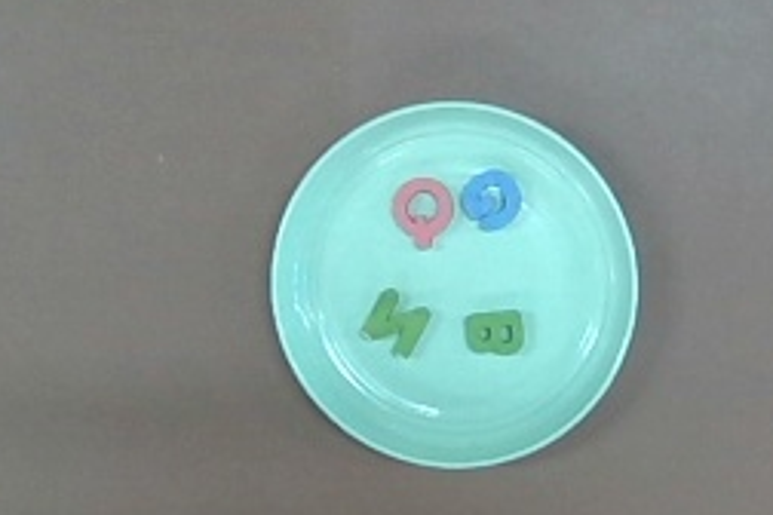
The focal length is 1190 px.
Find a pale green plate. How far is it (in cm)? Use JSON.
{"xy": [452, 308], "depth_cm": 66.4}
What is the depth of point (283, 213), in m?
0.662
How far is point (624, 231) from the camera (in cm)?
63.3
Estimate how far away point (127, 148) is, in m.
0.658
